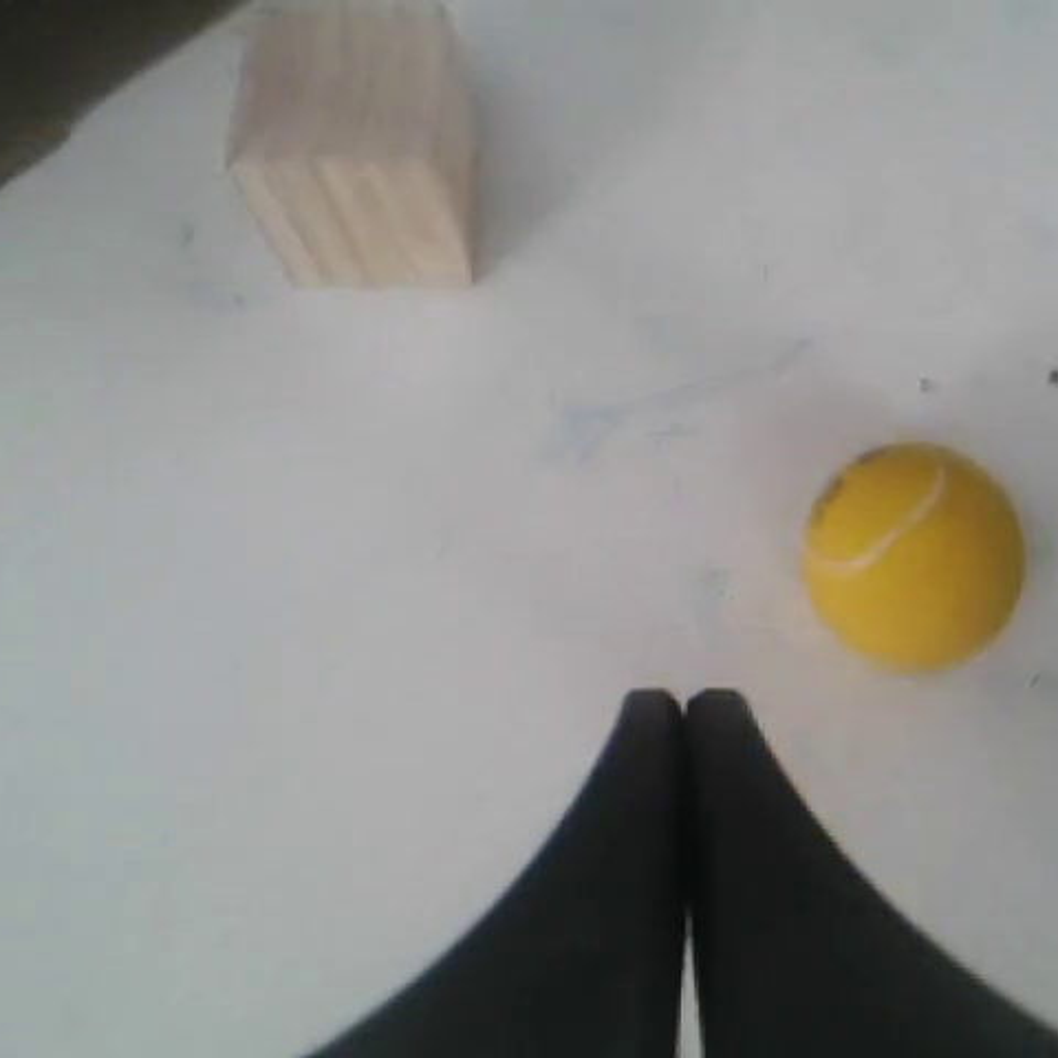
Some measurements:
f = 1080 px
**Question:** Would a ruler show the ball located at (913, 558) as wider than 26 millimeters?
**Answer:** Yes.

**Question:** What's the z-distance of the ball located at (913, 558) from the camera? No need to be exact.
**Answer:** The depth is 274 millimeters.

